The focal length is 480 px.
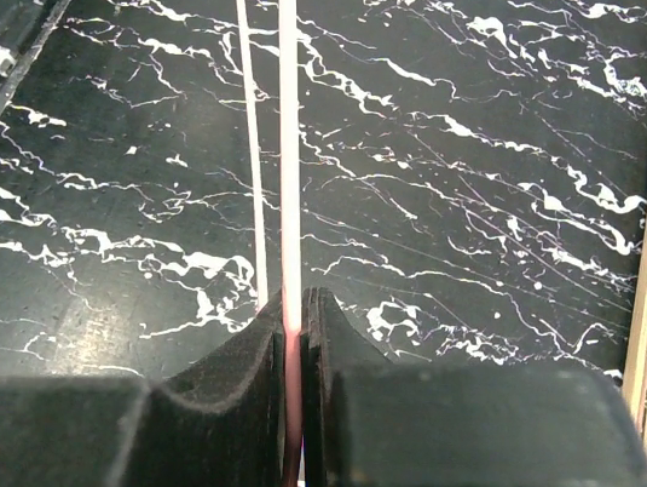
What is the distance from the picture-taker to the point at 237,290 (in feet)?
1.150

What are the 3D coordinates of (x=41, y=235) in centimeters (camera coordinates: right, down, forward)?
(-19.9, -0.6, 33.4)

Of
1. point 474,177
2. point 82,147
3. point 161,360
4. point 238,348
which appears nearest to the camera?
point 238,348

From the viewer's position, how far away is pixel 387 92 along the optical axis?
0.424 metres

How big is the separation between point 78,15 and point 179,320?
0.867 feet

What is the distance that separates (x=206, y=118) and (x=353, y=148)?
0.404 feet

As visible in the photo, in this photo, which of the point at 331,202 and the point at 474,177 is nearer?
the point at 331,202

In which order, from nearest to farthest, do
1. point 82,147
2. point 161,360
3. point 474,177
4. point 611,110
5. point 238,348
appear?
point 238,348
point 161,360
point 82,147
point 474,177
point 611,110

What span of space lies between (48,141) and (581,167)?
18.01 inches

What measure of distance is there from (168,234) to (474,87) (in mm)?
307

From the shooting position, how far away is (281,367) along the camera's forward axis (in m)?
0.111

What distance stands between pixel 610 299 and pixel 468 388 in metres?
0.450

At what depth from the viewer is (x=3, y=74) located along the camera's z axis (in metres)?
0.363

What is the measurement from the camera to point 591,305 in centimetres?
40.6

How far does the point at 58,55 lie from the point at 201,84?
111 millimetres

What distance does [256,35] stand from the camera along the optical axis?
0.414 meters

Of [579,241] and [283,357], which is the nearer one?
[283,357]

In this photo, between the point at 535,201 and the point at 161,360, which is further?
the point at 535,201

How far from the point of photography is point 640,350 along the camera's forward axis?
1.245ft

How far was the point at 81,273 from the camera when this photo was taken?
13.08 inches

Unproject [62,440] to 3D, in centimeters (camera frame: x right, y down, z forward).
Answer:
(-1.7, 1.3, 3.1)

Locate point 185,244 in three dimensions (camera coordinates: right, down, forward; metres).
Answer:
(-0.102, 0.000, 0.352)

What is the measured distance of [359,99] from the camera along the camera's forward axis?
416mm
